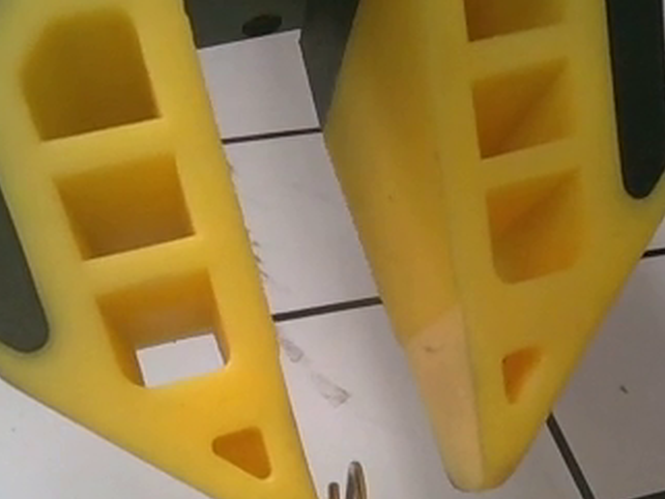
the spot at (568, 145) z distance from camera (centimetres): 8.8
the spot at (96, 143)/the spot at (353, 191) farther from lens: spot at (353, 191)
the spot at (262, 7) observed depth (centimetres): 13.1
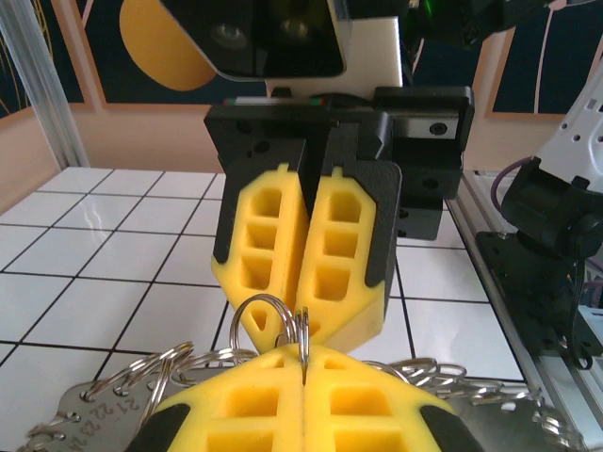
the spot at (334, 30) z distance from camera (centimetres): 9.0
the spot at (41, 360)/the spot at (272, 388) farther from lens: spot at (41, 360)
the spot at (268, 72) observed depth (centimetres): 10.5
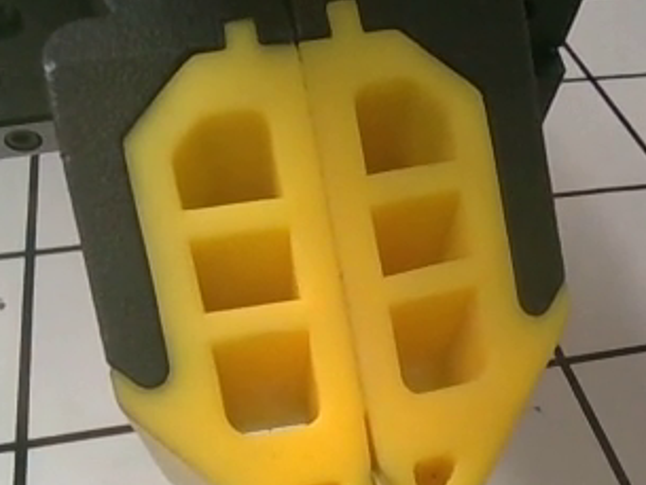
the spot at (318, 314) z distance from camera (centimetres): 9.0
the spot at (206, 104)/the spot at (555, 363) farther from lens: spot at (555, 363)
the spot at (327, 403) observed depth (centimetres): 8.9
